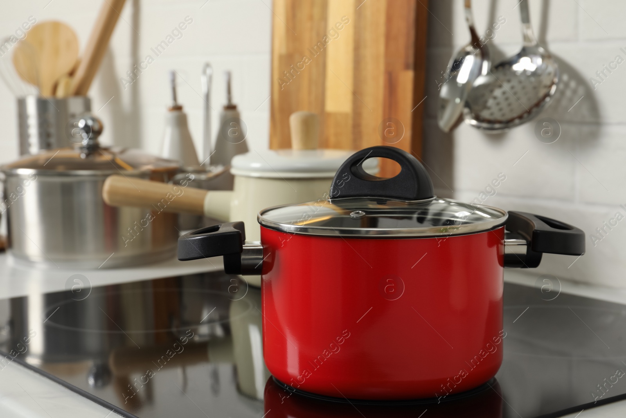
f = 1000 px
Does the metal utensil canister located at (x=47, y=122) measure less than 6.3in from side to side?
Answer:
Yes.
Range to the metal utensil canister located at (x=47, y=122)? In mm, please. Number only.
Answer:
1325
